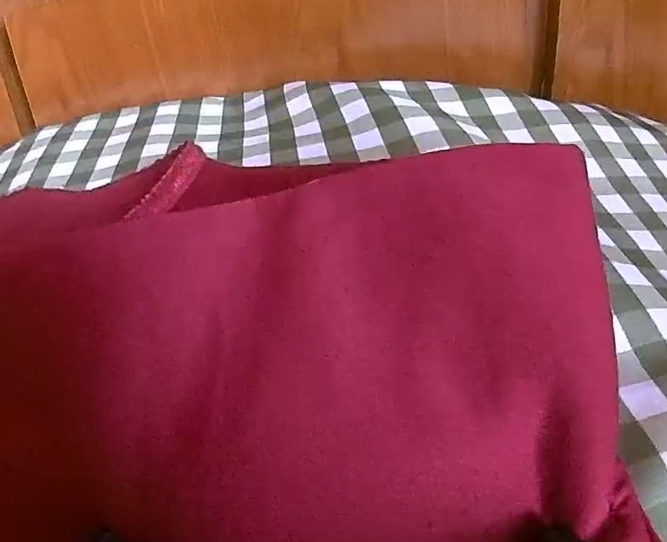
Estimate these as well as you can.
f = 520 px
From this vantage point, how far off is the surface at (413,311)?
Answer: 134 mm.
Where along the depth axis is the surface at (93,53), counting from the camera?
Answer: 335 mm.
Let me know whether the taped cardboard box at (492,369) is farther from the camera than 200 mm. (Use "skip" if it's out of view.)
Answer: skip
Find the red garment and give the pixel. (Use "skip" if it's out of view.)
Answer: (241,379)
